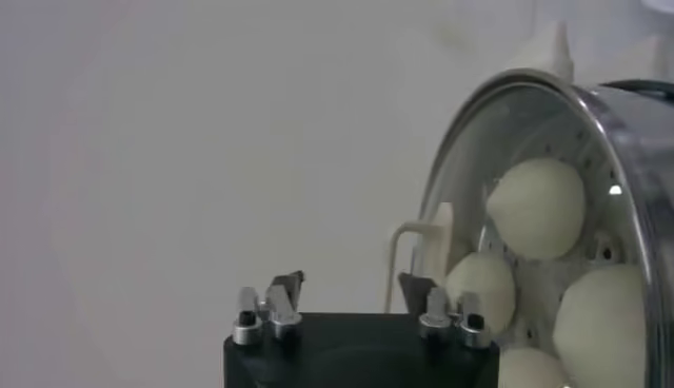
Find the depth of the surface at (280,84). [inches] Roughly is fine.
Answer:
22 in
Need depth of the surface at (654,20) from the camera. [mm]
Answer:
377 mm
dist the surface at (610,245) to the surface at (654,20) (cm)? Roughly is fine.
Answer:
33 cm
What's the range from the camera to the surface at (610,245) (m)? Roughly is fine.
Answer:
0.21 m
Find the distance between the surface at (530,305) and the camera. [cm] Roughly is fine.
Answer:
27 cm
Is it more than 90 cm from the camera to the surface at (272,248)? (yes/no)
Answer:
no
